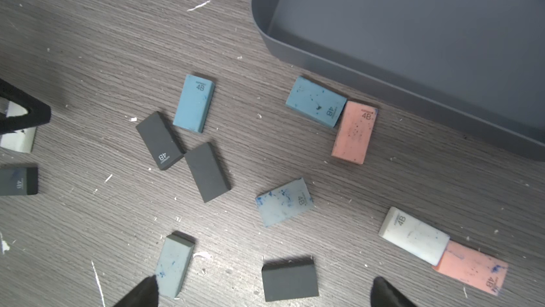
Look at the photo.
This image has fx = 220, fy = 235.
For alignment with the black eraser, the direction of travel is right.
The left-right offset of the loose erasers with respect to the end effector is 6.9 centimeters to the left.
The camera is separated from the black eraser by 17.9 centimeters.
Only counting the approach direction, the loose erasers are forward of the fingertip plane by 12.9 centimeters.
